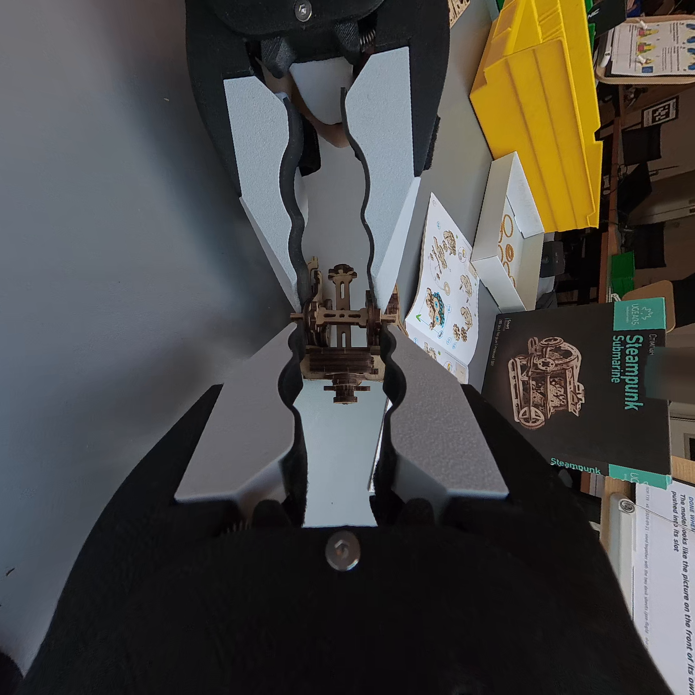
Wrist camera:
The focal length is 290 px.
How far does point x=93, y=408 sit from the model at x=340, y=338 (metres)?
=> 0.112
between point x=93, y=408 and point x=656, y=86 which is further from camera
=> point x=656, y=86
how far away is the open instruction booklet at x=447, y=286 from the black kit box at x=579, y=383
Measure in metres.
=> 0.183
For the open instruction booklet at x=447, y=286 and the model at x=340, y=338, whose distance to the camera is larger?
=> open instruction booklet
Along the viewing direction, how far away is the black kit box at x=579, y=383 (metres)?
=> 0.325
